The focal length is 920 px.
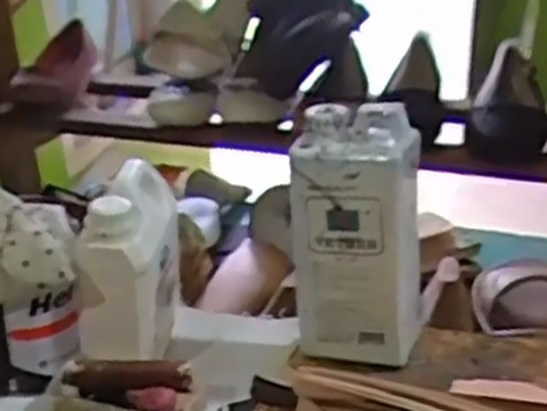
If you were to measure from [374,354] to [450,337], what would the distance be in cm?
7.5

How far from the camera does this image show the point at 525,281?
1071 millimetres

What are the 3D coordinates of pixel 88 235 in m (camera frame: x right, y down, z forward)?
(-0.152, 0.024, 0.745)

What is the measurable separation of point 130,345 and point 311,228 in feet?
0.64

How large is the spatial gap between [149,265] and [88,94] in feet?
1.83

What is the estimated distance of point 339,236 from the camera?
2.359 feet

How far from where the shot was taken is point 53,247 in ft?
2.42

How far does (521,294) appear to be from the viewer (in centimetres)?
106.9

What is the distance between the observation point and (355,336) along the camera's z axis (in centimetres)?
75.0

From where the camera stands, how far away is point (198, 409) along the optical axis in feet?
2.37

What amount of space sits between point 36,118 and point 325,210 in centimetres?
55.5

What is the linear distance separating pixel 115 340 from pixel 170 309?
8.8cm

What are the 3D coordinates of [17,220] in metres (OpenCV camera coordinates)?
(-0.211, 0.012, 0.743)

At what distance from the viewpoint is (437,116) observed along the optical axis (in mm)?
1067

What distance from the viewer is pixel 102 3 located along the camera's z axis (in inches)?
103.88

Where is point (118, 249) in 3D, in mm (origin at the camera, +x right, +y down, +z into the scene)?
(-124, 35, 729)

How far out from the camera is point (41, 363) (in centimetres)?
77.6
